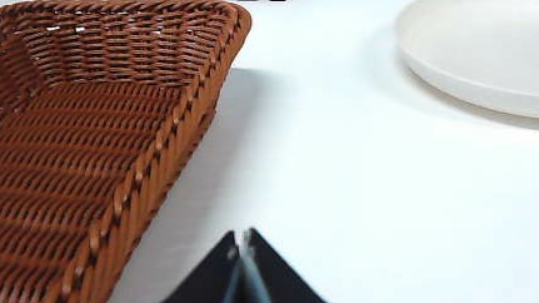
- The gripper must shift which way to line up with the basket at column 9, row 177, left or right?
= left
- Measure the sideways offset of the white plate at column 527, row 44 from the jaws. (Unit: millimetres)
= 214 to the right
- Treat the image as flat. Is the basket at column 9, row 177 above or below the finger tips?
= above
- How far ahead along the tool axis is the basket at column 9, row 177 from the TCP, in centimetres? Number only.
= 18.3
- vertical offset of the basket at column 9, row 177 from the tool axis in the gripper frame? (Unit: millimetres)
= 69 down
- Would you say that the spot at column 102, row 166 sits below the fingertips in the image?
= no
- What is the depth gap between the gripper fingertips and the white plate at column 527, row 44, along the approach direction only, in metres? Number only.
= 0.306
